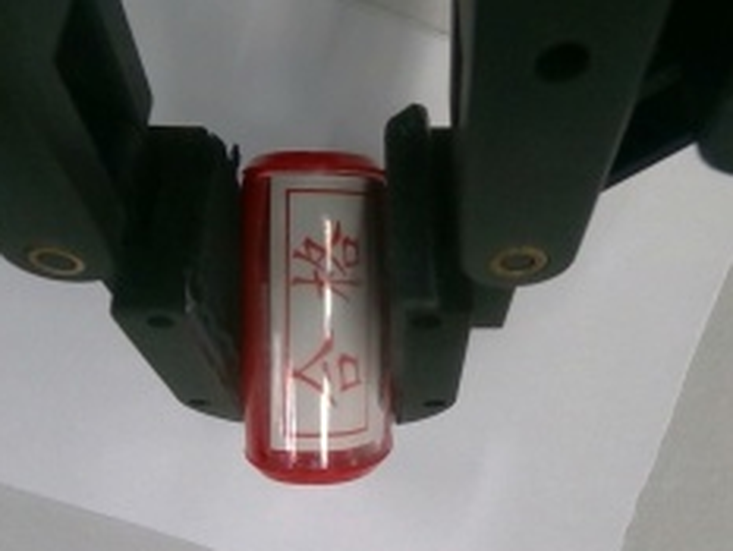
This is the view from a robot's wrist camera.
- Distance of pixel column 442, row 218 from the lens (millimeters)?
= 86
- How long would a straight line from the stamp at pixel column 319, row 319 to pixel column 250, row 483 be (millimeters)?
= 48
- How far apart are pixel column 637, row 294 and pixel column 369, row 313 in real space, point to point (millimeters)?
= 58
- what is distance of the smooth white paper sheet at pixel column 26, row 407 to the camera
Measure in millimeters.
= 127
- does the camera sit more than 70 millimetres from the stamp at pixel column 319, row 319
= Yes.
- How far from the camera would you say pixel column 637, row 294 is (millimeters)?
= 128
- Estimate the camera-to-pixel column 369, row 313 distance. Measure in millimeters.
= 101
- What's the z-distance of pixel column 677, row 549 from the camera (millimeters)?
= 132
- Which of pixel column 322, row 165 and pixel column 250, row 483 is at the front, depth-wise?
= pixel column 322, row 165
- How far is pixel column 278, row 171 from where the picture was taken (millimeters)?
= 99
